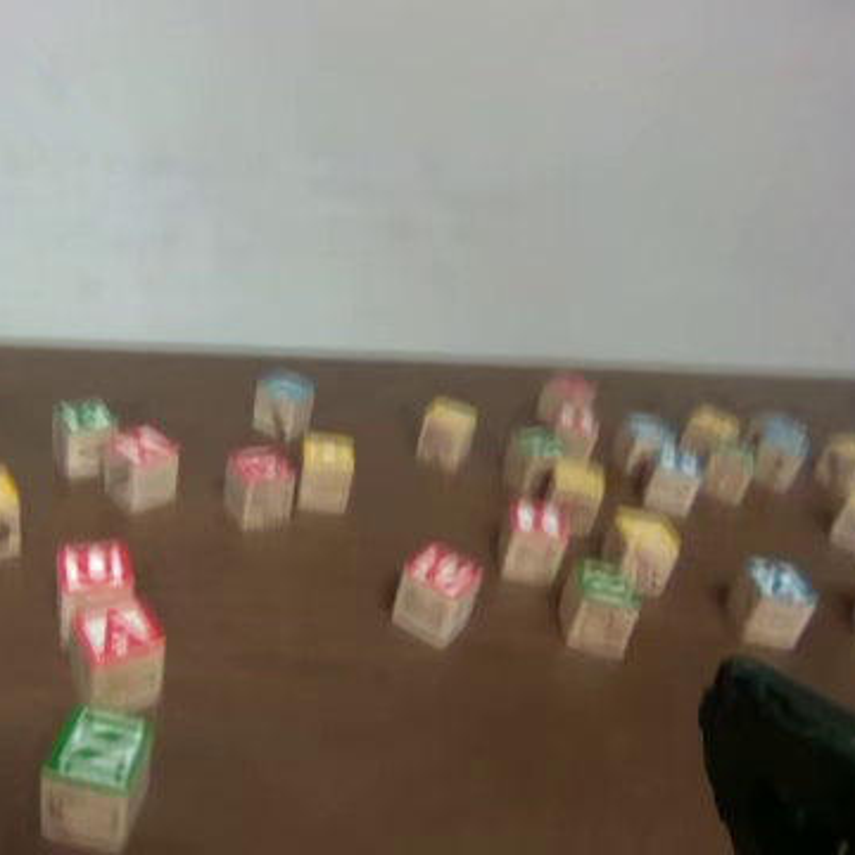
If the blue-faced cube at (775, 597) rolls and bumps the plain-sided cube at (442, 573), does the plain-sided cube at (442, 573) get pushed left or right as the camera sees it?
Left
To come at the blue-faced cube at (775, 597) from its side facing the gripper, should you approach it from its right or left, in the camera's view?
Left
